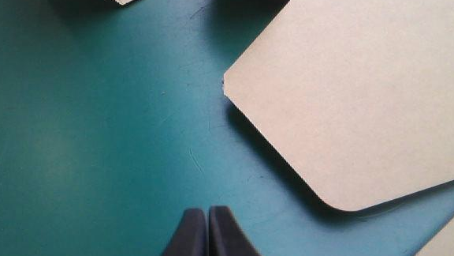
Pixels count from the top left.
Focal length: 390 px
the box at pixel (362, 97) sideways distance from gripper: 10.8 centimeters to the right
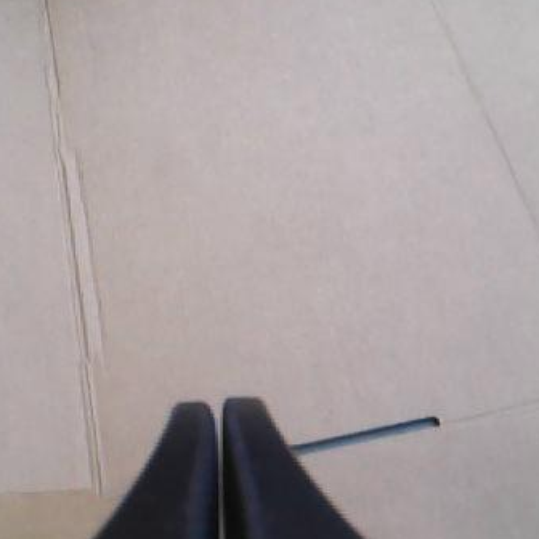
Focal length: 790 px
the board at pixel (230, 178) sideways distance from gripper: 0.9 centimeters to the right
